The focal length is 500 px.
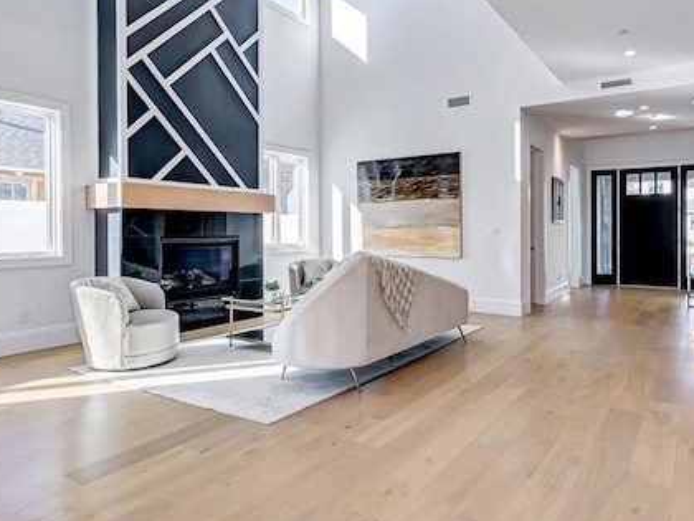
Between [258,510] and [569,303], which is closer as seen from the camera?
[258,510]

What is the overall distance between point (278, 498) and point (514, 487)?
3.39 ft

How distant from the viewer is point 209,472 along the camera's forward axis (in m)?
2.51

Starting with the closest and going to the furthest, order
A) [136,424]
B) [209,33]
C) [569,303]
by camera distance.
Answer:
1. [136,424]
2. [209,33]
3. [569,303]

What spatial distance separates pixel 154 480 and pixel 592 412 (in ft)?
8.08

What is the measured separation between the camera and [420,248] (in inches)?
281

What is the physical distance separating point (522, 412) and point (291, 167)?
231 inches

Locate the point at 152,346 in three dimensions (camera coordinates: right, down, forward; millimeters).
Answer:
(-1590, 701, 4375)

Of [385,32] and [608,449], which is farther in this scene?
[385,32]

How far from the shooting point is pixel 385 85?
24.2 ft

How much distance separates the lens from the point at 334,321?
3505 millimetres

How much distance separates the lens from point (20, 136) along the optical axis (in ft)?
16.7

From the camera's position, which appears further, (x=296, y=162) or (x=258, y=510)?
(x=296, y=162)

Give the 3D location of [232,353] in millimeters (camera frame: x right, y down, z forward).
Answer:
(-1038, 844, 4792)

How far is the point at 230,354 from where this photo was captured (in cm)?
473

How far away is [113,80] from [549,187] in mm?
5996

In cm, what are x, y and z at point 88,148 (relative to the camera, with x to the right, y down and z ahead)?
(-269, -120, 549)

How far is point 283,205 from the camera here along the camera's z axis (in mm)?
7887

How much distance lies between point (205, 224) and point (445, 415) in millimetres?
3980

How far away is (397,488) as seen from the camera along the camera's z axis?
2.25m

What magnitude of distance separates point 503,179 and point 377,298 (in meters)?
3.58

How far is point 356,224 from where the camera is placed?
25.6 ft

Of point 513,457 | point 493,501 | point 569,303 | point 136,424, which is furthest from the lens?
point 569,303
